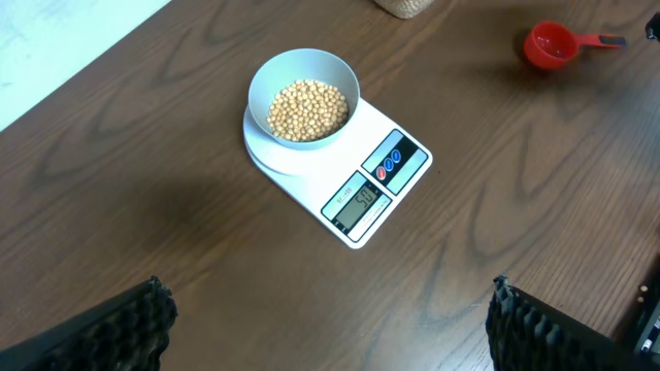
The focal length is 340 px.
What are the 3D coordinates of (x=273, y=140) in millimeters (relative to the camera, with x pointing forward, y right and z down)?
(393, -68, -53)

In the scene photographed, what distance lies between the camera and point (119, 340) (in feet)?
0.240

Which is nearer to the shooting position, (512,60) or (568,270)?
(568,270)

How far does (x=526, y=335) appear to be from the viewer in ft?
0.259

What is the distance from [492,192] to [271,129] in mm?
279

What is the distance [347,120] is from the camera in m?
0.392

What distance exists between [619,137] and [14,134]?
80.6cm

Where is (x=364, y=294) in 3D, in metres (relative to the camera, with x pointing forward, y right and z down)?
(0.376, 0.037, 0.122)

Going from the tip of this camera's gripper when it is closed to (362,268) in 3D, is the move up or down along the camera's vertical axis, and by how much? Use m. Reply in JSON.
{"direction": "down", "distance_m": 0.061}

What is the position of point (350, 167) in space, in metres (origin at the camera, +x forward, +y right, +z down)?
(0.401, 0.022, -0.022)

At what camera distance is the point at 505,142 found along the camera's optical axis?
0.434 m

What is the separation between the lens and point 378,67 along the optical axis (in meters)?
0.475

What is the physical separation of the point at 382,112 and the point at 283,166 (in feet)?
0.518

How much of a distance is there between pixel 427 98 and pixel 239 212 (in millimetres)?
291

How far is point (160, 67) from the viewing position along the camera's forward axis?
482 millimetres

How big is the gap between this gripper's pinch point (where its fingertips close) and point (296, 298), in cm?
29.8

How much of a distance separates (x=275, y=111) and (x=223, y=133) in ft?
0.303

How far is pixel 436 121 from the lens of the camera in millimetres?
445

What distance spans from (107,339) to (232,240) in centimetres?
33.7

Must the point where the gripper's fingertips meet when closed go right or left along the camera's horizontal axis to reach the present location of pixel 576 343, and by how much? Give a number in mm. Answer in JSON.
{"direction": "right", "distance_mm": 49}

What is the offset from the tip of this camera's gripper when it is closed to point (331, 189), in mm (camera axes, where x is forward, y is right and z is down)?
(298, 1, -30)

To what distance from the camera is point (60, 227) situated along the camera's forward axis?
407 mm

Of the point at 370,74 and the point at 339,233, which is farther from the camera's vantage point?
the point at 370,74

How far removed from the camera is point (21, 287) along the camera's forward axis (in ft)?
1.261

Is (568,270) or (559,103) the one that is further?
(559,103)
